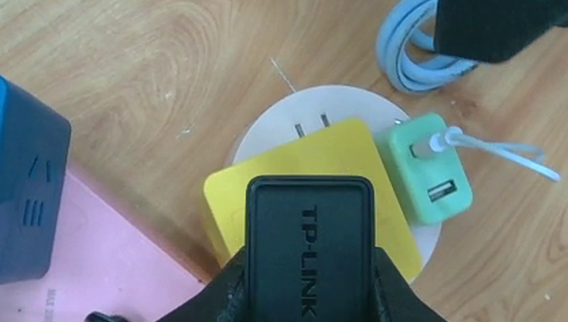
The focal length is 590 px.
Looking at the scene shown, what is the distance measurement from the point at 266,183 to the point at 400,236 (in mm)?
92

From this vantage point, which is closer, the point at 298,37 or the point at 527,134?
the point at 298,37

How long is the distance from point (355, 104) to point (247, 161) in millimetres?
90

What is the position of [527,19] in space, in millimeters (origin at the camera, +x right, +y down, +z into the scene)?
(37, -22, 88)

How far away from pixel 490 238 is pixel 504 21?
236mm

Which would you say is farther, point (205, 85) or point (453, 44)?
point (205, 85)

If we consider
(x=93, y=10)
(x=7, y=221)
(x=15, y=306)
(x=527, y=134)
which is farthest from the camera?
(x=527, y=134)

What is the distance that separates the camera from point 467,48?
0.311 feet

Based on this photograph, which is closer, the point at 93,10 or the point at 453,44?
the point at 453,44

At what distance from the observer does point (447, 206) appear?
0.714 ft

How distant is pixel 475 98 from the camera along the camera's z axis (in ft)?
1.022

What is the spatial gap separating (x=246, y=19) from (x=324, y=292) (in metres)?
0.197

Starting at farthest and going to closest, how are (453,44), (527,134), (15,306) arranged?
(527,134), (15,306), (453,44)

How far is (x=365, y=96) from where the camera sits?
0.864 feet

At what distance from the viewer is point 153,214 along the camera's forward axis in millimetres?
264

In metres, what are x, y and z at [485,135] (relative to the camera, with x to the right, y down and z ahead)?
(0.109, -0.014, 0.310)

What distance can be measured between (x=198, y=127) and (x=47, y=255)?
0.297 feet

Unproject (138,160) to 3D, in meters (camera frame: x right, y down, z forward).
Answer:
(-0.063, 0.000, 0.266)

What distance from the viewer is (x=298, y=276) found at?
11.4 centimetres

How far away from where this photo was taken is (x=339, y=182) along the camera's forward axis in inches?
4.59

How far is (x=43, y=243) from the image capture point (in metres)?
0.205

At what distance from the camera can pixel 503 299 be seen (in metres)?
0.302

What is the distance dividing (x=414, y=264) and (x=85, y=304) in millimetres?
118
